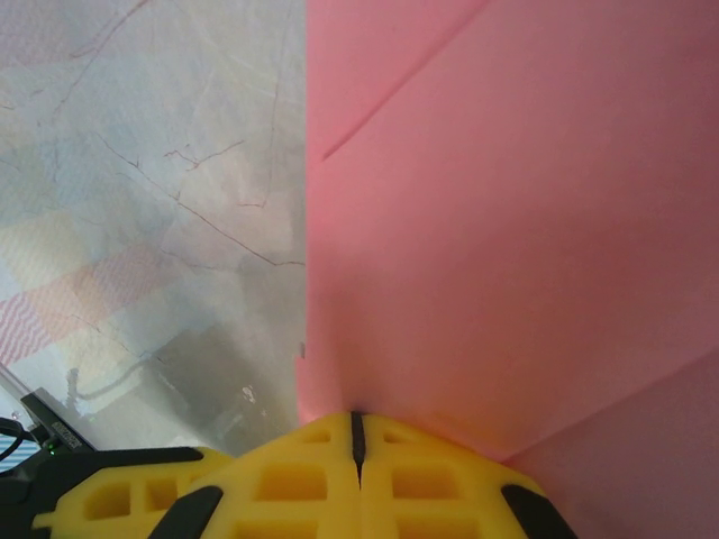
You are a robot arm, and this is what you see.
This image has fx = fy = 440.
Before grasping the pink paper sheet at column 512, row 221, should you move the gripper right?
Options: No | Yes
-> Yes
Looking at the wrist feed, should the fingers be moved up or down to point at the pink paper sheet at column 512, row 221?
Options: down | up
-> up
